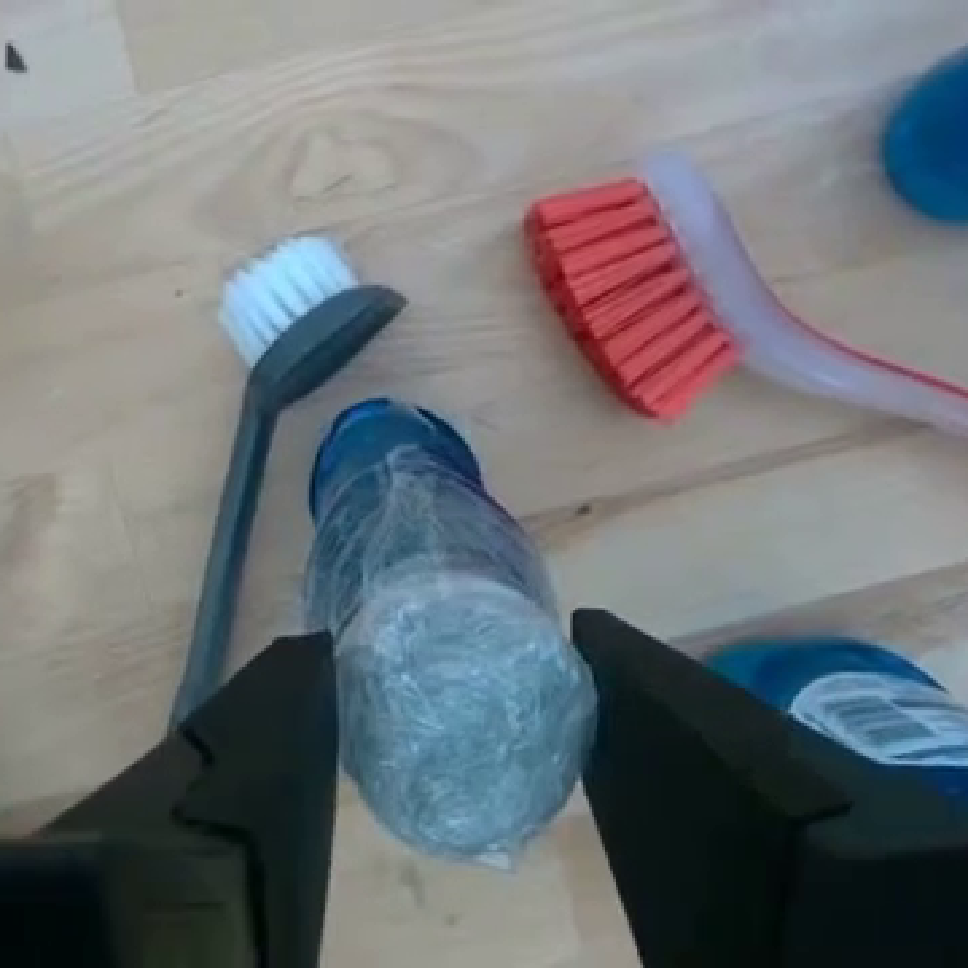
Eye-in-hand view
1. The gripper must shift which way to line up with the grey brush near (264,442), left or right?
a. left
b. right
a.
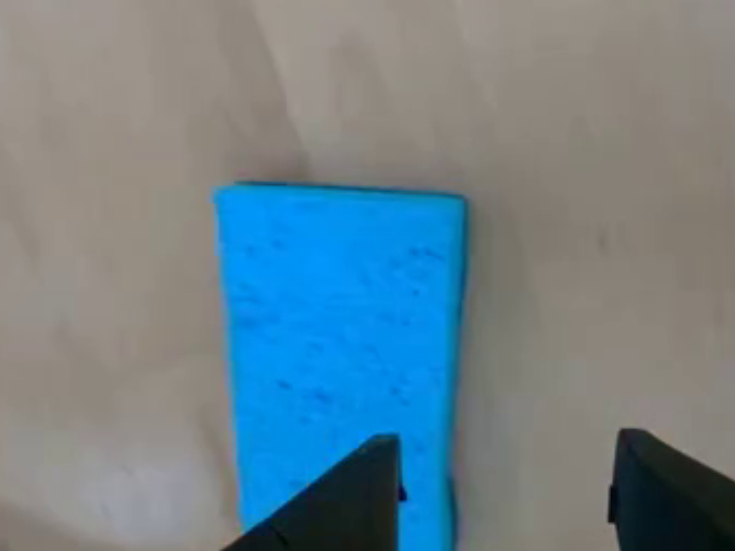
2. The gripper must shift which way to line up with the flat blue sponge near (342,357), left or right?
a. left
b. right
a.
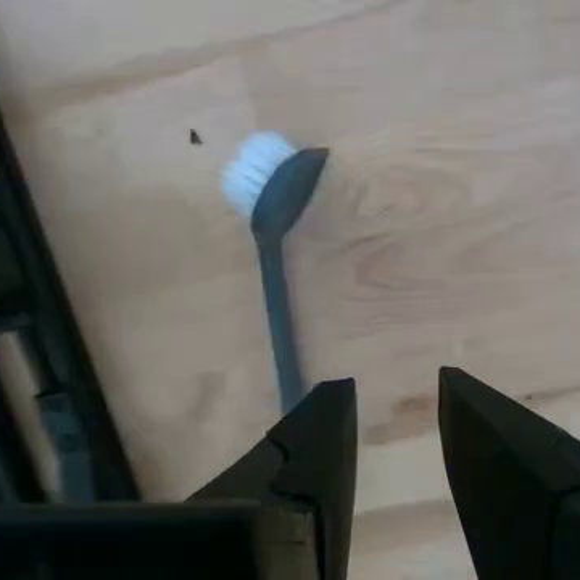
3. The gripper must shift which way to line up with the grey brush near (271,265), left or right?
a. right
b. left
b.
